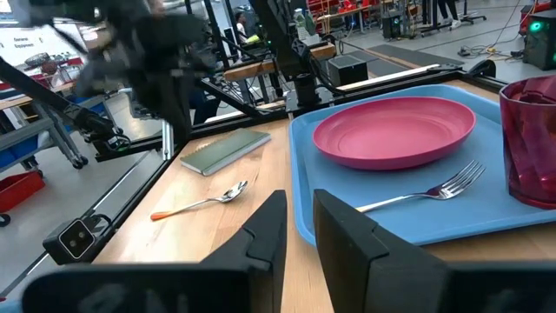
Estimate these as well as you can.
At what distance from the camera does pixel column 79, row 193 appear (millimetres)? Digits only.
2863
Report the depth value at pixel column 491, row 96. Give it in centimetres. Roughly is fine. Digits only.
53
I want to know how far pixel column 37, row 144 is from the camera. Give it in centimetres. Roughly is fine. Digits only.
320
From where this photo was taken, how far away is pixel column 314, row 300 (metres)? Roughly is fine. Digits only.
0.27
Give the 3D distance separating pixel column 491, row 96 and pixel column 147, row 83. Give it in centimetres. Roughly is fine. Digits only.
60
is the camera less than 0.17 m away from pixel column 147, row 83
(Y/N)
N
